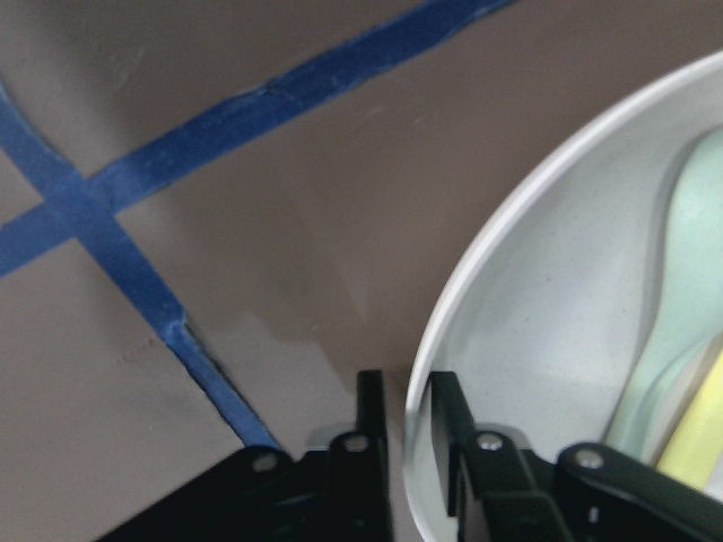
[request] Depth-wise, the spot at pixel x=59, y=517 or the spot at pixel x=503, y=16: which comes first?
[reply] the spot at pixel x=503, y=16
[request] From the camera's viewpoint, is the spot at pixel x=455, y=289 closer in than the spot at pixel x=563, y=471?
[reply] no
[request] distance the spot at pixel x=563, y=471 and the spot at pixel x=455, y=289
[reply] 5.5cm
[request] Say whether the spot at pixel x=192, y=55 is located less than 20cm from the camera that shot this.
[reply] yes
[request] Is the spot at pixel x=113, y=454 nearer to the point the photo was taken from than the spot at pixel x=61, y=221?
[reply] no
